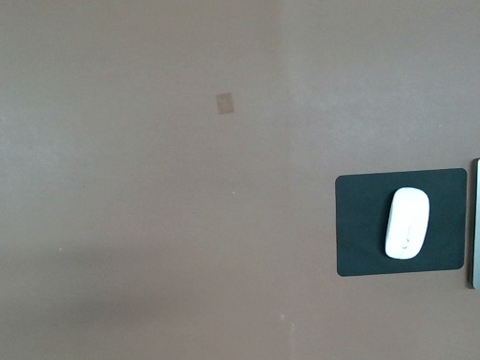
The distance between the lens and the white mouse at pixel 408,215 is 56.5 centimetres.
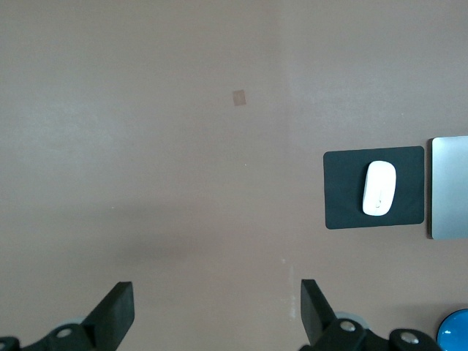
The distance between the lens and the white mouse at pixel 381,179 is 56.3 centimetres.
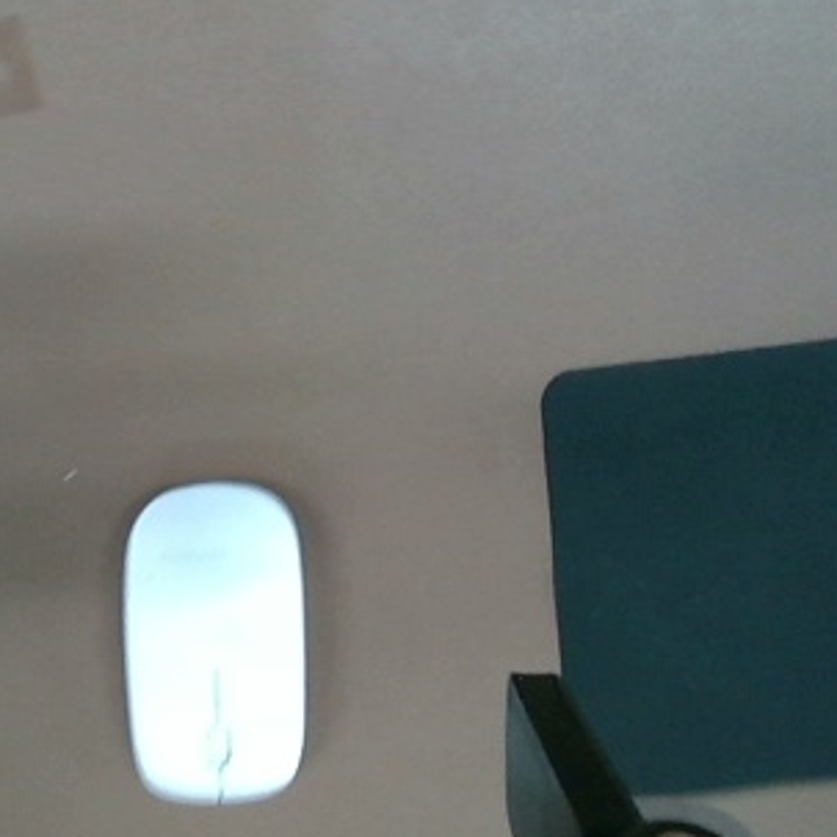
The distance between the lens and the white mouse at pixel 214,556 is 35.9 centimetres.
